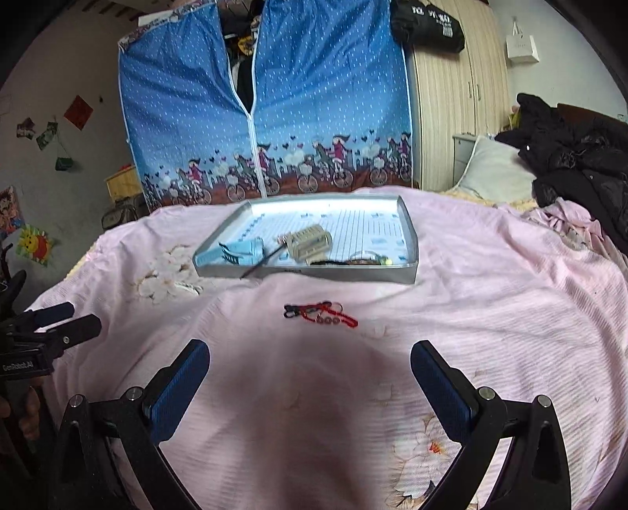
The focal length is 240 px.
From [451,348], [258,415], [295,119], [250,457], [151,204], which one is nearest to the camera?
[250,457]

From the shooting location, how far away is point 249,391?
183mm

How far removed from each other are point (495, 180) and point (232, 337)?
2.845ft

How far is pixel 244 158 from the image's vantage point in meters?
1.030

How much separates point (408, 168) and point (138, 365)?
1.313 metres

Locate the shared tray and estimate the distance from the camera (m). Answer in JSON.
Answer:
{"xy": [315, 272], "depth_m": 0.309}

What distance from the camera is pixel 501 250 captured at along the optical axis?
30.1 cm

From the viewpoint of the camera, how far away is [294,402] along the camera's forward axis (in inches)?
6.84

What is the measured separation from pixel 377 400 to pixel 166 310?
0.963ft

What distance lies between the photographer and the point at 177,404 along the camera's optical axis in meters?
0.069

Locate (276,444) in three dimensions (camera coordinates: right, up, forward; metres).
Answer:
(-0.025, -0.125, 0.143)

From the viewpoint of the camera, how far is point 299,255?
35.0 cm

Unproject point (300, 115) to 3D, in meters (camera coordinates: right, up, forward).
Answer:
(-0.045, 0.708, 0.915)

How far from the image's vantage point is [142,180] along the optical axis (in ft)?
3.604

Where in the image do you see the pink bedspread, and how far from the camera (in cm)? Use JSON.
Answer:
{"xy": [491, 298], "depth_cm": 22.7}

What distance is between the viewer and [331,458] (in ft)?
0.431

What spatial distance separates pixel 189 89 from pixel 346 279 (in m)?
1.238

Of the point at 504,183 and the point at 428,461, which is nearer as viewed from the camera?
the point at 428,461

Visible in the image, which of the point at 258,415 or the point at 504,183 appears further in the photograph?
the point at 504,183
